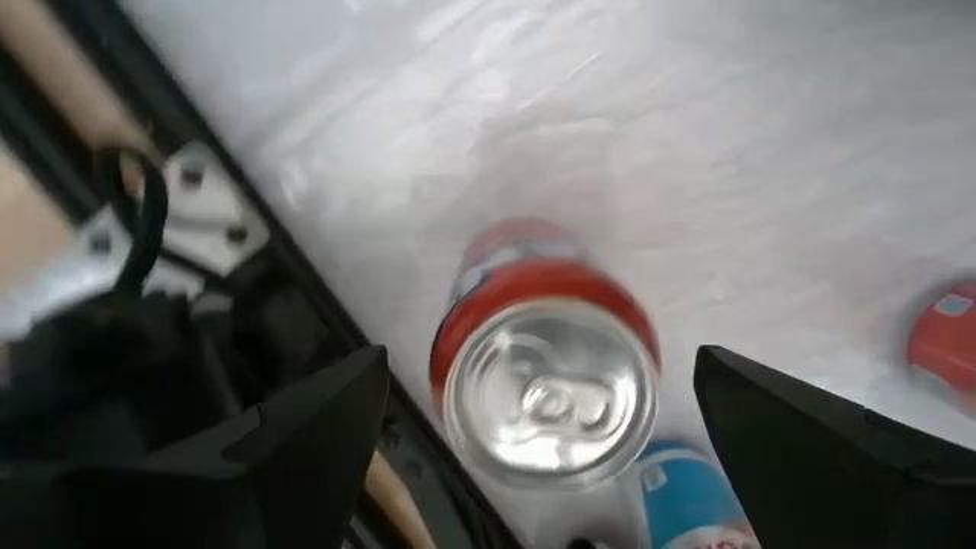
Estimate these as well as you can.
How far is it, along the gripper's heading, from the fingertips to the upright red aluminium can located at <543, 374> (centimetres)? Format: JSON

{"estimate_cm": 0.8}

